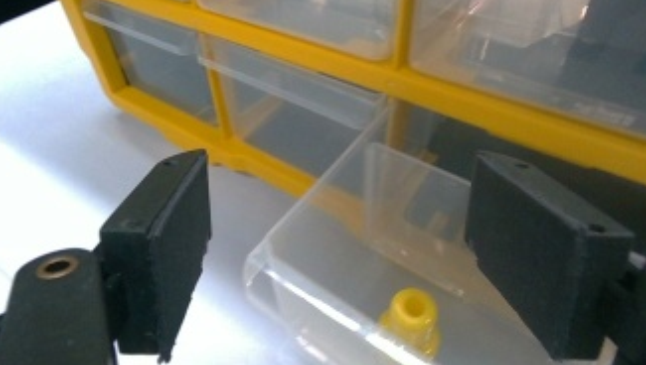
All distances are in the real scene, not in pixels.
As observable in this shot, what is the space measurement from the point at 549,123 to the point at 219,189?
211 mm

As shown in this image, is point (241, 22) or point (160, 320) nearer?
point (160, 320)

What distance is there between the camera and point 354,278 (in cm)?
24.6

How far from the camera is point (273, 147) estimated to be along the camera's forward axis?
0.276 meters

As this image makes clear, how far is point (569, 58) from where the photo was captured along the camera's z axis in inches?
5.56

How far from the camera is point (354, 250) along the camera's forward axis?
8.86 inches

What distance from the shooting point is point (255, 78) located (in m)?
0.223

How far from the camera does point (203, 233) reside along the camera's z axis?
0.096 metres

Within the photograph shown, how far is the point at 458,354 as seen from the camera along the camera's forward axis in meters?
0.218

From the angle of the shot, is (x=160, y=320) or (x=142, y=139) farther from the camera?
(x=142, y=139)

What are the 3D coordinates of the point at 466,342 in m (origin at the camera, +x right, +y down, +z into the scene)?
(0.070, 0.079, 0.221)

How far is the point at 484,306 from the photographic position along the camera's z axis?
22.8 cm

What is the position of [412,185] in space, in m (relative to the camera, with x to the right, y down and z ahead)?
(0.037, 0.001, 0.182)

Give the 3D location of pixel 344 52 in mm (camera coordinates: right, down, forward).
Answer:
(9, -57, 188)

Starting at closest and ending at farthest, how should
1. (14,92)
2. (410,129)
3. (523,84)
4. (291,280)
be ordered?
1. (291,280)
2. (523,84)
3. (410,129)
4. (14,92)

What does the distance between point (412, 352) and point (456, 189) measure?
0.072 metres

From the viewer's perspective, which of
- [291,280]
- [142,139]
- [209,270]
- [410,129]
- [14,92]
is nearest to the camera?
[291,280]

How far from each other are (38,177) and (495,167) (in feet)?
1.083

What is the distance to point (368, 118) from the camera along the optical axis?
0.633 feet

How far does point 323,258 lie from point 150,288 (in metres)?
0.127

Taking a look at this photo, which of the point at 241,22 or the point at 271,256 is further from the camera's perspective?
the point at 241,22

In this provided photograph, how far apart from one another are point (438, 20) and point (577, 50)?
4.6 centimetres

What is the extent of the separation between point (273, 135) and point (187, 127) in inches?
3.04
